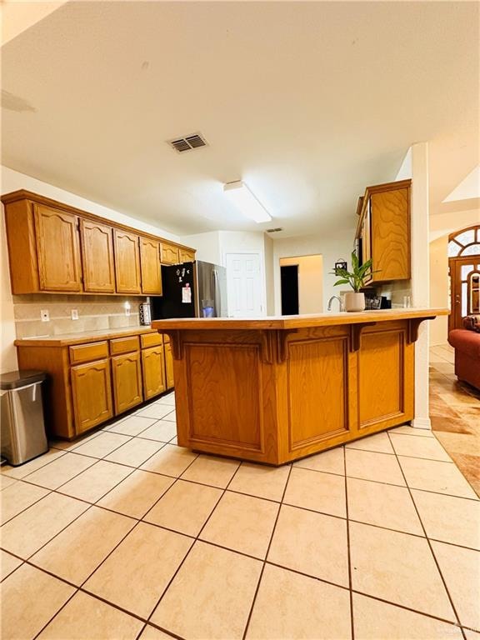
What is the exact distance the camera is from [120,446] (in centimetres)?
224

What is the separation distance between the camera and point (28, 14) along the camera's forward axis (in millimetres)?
1254

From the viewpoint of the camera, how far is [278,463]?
1.76 metres

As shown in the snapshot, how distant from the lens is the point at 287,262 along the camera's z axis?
7.19m

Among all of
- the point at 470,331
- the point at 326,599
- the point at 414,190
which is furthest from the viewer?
the point at 470,331

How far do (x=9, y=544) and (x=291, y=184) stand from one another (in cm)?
366

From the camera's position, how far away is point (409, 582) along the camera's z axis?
3.41 ft

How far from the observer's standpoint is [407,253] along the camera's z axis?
2.39 meters

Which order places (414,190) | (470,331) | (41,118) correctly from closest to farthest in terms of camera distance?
(41,118) < (414,190) < (470,331)

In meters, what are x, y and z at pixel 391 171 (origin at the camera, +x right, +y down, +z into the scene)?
(1.62, -1.59, 2.84)

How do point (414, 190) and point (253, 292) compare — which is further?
point (253, 292)

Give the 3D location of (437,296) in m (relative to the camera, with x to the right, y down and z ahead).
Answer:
(4.16, -0.50, 5.59)

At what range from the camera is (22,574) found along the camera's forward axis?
1146 millimetres

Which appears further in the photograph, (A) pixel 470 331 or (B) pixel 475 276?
(B) pixel 475 276

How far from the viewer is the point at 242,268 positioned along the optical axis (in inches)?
197

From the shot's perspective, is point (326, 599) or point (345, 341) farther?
point (345, 341)

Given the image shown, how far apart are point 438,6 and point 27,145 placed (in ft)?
9.13

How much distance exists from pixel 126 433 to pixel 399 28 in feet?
10.9

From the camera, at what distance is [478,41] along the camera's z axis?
1423 millimetres

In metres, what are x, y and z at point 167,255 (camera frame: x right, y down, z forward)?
(-1.11, -0.98, 4.05)

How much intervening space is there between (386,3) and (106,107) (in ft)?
5.44

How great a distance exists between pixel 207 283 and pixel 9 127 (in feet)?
8.48

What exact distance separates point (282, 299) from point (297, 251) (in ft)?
4.86
